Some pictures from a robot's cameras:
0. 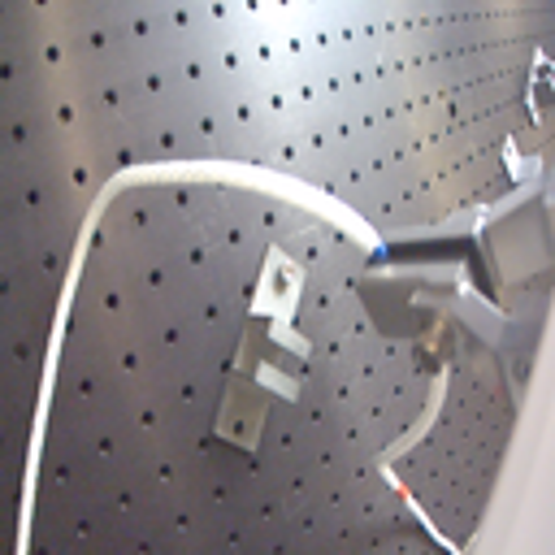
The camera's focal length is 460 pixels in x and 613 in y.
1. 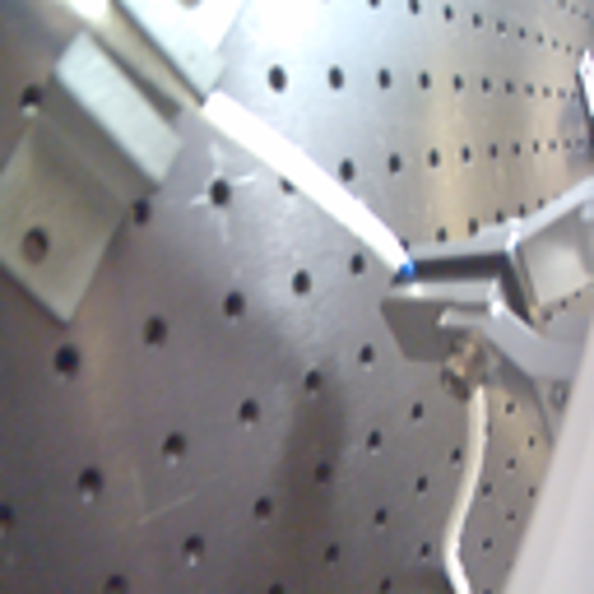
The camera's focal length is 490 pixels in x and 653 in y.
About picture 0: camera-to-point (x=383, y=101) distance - 32.9 cm
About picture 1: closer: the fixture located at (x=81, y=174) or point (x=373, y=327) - the fixture located at (x=81, y=174)
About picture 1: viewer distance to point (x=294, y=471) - 15.7 cm
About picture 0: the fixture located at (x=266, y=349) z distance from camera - 24.4 cm
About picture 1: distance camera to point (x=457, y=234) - 20.7 cm
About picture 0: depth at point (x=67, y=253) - 20.5 cm
